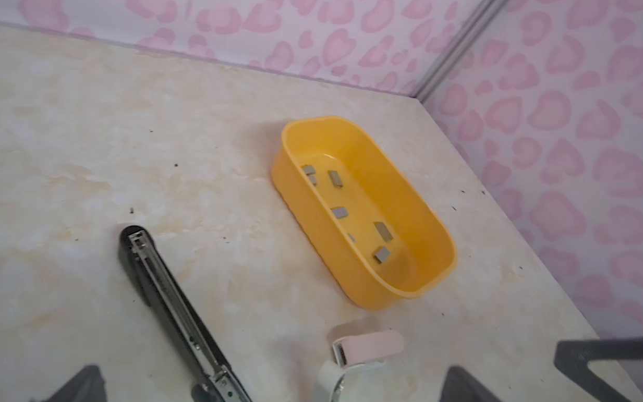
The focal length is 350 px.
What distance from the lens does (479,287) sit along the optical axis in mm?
558

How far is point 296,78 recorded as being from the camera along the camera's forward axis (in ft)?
2.146

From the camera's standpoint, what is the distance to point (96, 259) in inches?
11.45

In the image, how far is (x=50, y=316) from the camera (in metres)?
0.250

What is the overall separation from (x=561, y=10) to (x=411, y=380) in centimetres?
68.7

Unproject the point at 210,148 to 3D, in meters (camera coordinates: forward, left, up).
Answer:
(0.441, 0.147, 0.065)

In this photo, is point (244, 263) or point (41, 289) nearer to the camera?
point (41, 289)

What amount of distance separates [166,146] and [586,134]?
2.346 ft

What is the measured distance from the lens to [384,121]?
72.5 cm

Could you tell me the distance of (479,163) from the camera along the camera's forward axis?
836 millimetres

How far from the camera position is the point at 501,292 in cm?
57.7

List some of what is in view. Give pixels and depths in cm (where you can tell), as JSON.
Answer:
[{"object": "small pink stapler", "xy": [340, 394]}, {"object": "yellow tray", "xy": [372, 295], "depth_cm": 38.4}, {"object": "staples", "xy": [339, 211]}]

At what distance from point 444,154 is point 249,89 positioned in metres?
0.432

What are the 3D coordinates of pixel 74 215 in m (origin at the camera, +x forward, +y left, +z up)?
(0.301, 0.234, -0.013)

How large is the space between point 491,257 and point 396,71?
0.431m

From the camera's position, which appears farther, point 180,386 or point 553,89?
point 553,89

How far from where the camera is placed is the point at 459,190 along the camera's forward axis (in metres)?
0.708

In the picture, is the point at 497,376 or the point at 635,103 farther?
the point at 635,103
